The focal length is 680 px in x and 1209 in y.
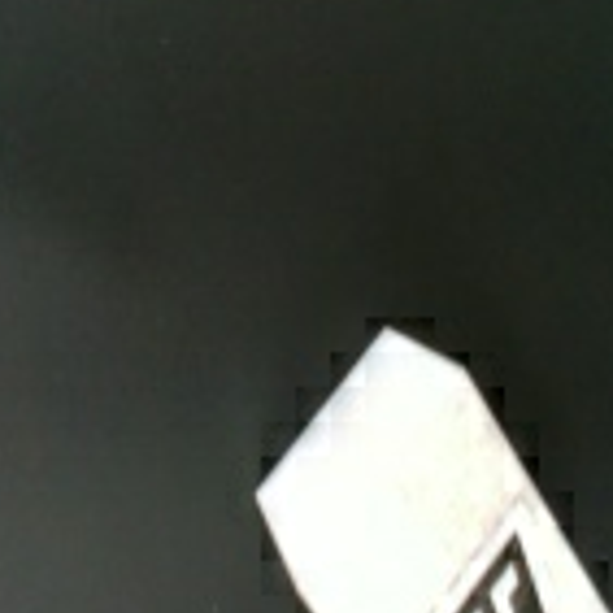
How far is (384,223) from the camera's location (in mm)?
148

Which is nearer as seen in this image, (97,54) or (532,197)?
(97,54)

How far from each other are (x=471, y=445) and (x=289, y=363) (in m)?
0.04

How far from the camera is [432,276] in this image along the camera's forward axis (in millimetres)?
151

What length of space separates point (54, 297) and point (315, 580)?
5.9 cm

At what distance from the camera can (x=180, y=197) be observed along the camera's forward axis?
136 millimetres

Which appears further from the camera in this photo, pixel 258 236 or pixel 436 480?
pixel 258 236

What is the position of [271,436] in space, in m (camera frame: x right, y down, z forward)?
(-0.007, 0.015, 0.144)

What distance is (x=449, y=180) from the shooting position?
0.15 metres

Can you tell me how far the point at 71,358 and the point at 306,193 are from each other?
5.0 cm

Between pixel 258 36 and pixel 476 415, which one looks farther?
pixel 258 36

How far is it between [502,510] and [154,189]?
7.3cm

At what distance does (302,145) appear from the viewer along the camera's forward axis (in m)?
0.14

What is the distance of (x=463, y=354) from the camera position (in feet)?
0.51

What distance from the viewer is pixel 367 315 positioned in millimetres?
148

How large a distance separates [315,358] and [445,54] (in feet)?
0.15

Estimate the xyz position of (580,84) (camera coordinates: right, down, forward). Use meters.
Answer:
(0.062, -0.028, 0.158)

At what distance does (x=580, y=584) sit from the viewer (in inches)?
4.90

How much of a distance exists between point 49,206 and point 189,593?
51 millimetres

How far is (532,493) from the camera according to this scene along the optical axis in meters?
0.12

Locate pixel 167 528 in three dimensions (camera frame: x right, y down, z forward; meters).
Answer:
(-0.028, 0.025, 0.139)
